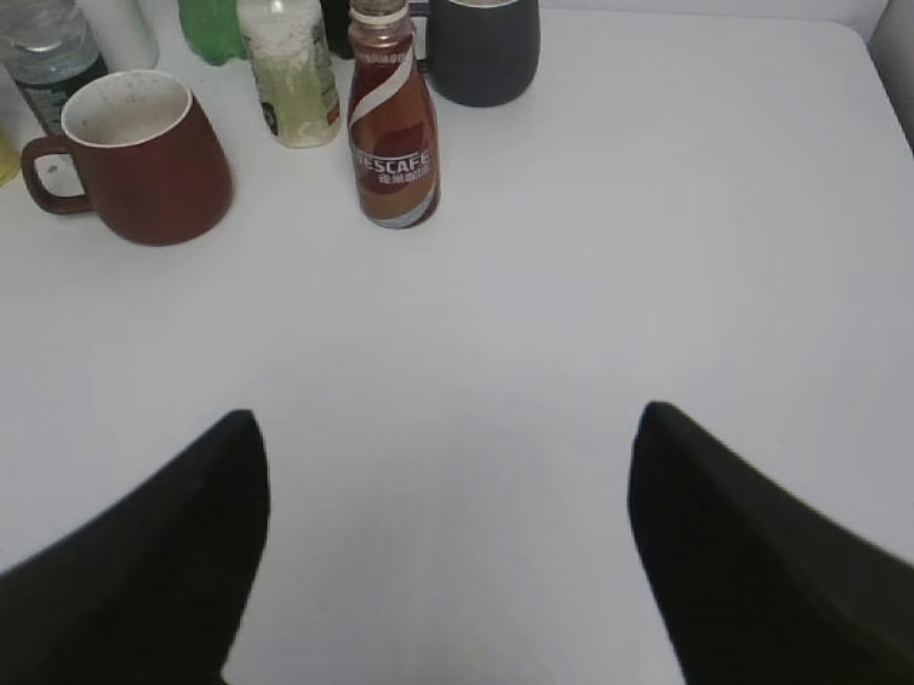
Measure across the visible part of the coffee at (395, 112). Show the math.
Real size ≈ 5.3 cm
Edge pixels: (347, 118), (435, 108)
Size in pixels = sqrt((435 - 347)^2 + (118 - 108)^2) = 89 px
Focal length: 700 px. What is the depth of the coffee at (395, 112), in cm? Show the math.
Distance = focal length * real size / size in pixels = 700 * 5.3 / 89 = 41.7 cm
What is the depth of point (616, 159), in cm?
51.0
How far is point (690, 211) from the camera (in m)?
0.478
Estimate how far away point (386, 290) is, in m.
0.440
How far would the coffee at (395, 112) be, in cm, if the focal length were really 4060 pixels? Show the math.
Distance = focal length * real size / size in pixels = 4060 * 5.3 / 89 = 241.8 cm
